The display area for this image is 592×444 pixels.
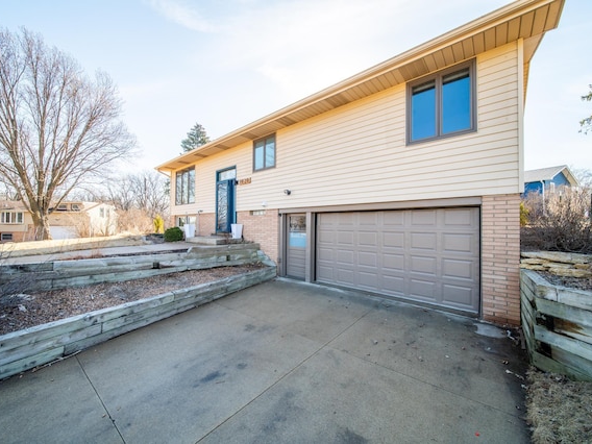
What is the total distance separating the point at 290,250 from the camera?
7667 mm

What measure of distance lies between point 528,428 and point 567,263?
2886 millimetres

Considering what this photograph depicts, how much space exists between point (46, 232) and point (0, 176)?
3.00 m

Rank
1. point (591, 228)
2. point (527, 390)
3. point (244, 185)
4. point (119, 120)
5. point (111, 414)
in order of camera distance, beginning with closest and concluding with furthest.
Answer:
point (111, 414), point (527, 390), point (591, 228), point (244, 185), point (119, 120)

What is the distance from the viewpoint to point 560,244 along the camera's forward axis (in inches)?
175

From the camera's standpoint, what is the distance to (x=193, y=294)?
196 inches

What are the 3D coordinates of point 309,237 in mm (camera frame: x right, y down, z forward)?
(349, 434, 7045)

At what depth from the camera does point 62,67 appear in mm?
11354

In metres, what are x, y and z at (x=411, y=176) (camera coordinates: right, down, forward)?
(2.45, -0.98, 5.30)

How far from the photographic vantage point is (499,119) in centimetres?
445

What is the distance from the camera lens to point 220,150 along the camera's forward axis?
9.78 meters

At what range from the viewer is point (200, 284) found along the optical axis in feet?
17.8

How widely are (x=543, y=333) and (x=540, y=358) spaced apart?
32cm

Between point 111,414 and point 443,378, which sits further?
point 443,378

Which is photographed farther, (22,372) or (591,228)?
(591,228)

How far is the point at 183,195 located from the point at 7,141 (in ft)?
25.3

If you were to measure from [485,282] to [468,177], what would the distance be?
1.95m

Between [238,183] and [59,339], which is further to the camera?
[238,183]

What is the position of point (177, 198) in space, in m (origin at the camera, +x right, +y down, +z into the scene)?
(-6.32, -1.25, 12.56)

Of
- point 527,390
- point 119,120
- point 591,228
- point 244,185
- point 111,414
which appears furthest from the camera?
point 119,120

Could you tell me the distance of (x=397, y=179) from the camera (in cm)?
547

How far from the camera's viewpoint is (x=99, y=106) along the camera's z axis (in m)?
12.5

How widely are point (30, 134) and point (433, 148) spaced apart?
16757 millimetres
